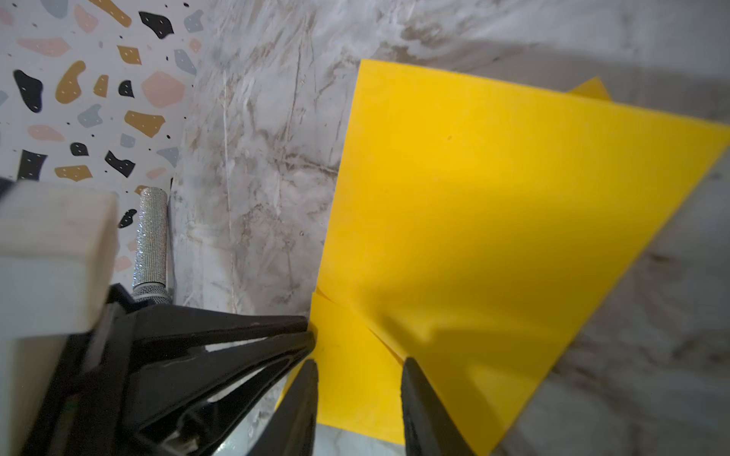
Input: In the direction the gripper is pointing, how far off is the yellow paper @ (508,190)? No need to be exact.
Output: roughly 2 cm
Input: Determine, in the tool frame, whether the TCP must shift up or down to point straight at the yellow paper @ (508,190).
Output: up
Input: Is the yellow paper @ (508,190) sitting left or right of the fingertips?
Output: right
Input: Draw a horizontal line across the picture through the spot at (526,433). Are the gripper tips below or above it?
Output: above
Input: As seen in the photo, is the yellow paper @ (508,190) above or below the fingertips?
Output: above
